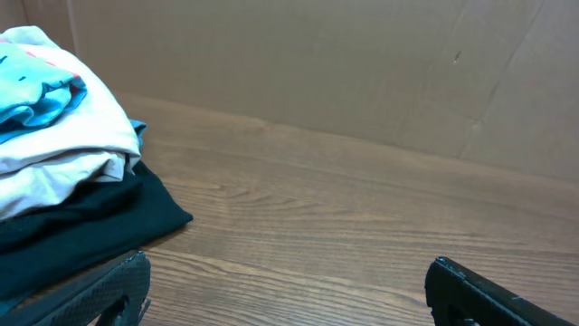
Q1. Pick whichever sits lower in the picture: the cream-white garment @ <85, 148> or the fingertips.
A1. the fingertips

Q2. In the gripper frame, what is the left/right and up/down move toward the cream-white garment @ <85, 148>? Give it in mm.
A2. 175 mm left and 26 mm down

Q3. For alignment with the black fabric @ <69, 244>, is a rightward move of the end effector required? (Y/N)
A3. N

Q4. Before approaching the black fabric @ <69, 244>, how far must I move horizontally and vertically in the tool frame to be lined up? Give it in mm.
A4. 185 mm left and 96 mm down

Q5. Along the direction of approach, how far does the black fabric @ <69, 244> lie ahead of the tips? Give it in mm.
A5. 117 mm

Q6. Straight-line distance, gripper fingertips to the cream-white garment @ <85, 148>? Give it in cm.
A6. 23.8 cm

